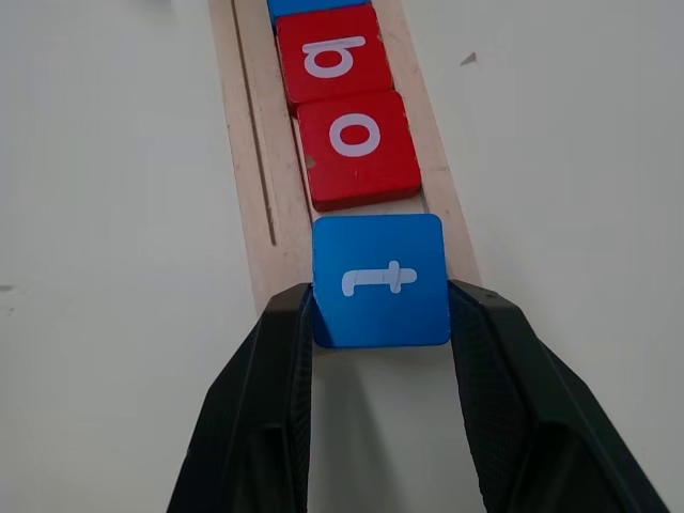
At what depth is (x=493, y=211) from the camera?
0.12 meters

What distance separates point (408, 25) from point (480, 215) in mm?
67

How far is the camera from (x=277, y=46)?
11.7cm

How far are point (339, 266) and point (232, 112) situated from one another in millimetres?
58

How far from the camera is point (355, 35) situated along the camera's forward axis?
113 mm

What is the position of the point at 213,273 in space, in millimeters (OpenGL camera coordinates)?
(-33, -4, -113)

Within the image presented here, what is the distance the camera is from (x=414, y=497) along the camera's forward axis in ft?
0.31

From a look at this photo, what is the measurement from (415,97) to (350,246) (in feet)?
0.18

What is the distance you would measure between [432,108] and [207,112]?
6.7 centimetres

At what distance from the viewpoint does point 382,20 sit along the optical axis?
126 mm

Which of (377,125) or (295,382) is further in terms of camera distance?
(377,125)

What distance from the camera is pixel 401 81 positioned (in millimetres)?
121

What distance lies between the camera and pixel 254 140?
4.58 inches

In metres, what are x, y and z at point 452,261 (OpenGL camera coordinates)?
(0.031, -0.001, -0.111)

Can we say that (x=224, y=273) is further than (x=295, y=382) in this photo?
Yes

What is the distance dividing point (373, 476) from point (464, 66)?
0.397 feet

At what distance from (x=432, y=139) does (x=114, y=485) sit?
0.12m

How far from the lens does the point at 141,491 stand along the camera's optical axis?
99 millimetres

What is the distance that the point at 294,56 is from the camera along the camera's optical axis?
0.364 ft

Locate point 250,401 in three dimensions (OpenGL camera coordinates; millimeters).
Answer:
(-12, -21, -61)

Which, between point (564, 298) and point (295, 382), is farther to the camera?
point (564, 298)
